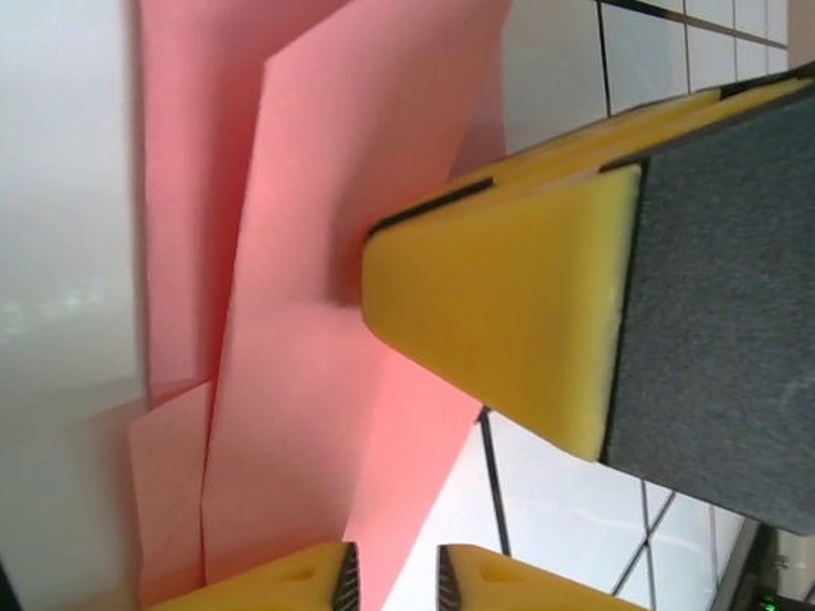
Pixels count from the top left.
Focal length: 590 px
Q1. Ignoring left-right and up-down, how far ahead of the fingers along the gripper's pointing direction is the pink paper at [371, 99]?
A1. ~3.8cm

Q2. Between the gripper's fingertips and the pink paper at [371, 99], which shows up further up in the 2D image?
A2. the pink paper at [371, 99]

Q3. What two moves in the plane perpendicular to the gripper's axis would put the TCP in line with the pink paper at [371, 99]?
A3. left: 0.5cm; up: 6.8cm

